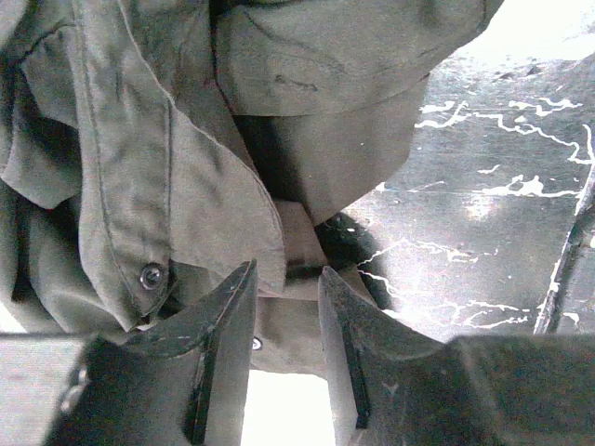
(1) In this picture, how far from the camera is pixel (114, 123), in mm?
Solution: 140
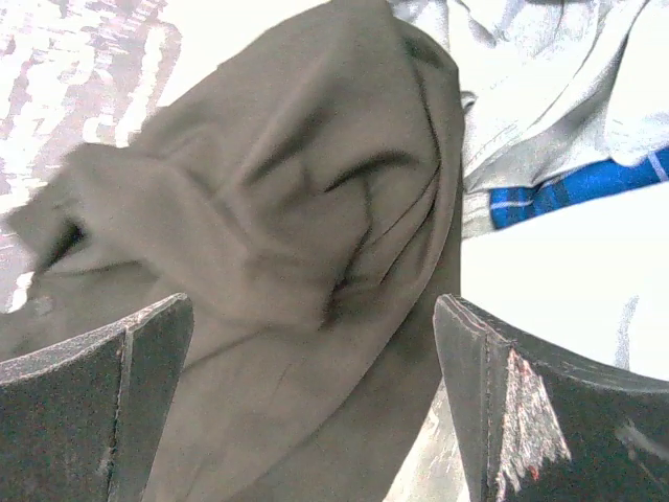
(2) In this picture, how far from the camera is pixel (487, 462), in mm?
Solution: 97
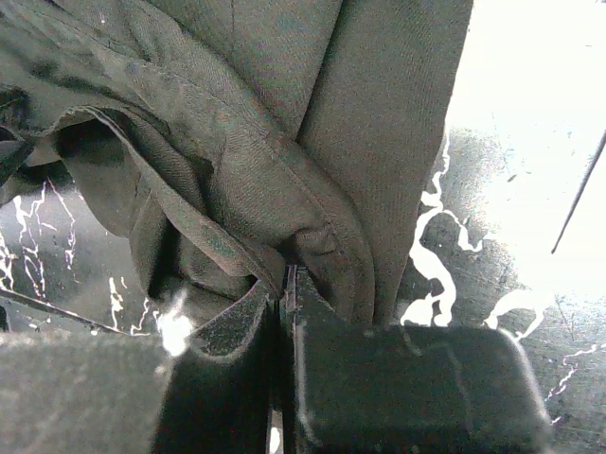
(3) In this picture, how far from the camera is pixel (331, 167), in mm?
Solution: 186
